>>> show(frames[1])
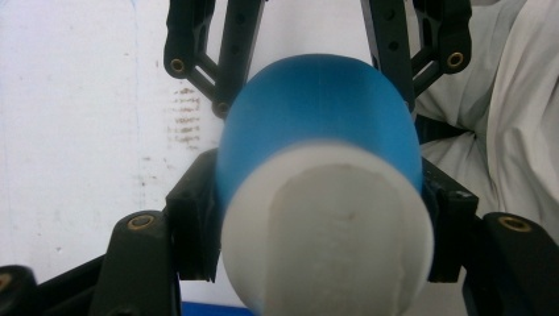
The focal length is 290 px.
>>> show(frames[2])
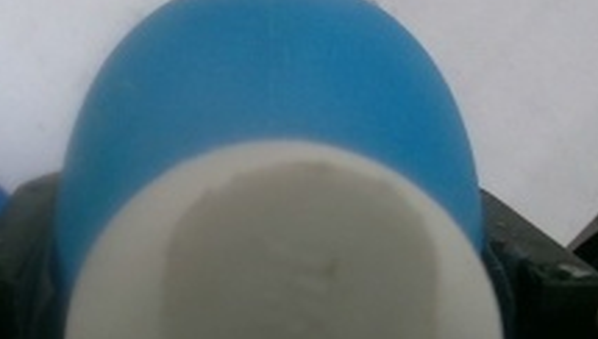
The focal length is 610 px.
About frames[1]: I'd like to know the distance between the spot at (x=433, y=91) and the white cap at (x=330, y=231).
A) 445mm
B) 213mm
A)
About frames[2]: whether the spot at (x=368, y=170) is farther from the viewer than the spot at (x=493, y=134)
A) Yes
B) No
B)
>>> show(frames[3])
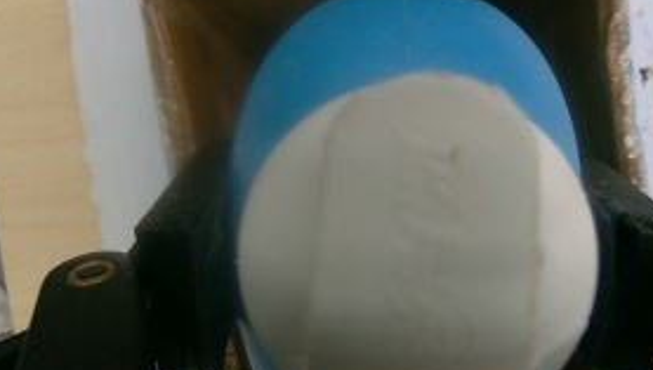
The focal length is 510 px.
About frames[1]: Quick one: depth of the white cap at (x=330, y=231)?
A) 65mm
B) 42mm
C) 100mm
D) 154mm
A)
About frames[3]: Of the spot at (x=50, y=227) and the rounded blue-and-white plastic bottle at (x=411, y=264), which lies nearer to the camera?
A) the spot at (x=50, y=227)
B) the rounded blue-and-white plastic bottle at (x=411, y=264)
B)
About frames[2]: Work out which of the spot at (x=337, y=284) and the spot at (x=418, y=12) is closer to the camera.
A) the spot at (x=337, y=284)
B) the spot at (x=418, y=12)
A)
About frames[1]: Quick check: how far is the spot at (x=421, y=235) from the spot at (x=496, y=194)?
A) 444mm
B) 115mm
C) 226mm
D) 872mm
A)
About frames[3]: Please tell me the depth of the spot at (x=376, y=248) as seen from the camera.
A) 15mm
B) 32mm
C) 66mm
C)
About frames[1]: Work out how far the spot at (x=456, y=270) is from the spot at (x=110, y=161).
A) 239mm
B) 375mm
B)
